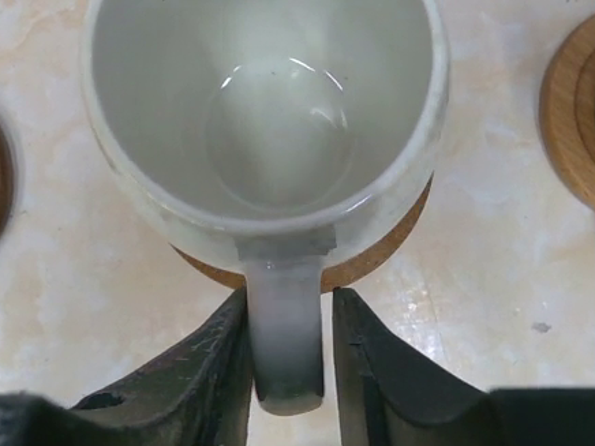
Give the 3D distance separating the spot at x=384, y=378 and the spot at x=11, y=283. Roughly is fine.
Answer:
0.17 m
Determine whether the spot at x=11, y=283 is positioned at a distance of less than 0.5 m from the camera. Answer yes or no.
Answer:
yes
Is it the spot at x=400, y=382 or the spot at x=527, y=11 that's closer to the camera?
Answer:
the spot at x=400, y=382
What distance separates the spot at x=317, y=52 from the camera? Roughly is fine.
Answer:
0.15 m
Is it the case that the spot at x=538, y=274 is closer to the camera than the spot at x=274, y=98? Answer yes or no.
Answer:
no
